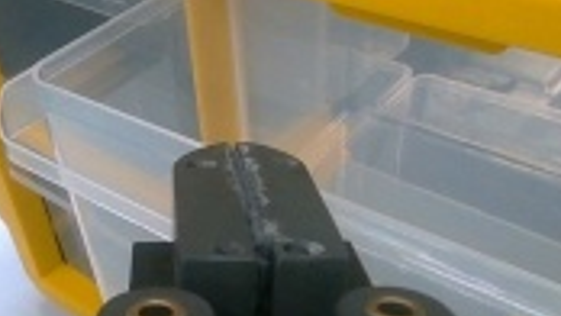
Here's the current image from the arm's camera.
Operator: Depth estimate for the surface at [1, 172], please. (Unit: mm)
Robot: 302 millimetres
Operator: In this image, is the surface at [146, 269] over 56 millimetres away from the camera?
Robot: yes
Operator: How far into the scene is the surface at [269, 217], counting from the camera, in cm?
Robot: 9.7 centimetres
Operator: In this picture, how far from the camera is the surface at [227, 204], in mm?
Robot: 104 millimetres
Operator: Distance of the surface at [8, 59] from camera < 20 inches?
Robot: yes
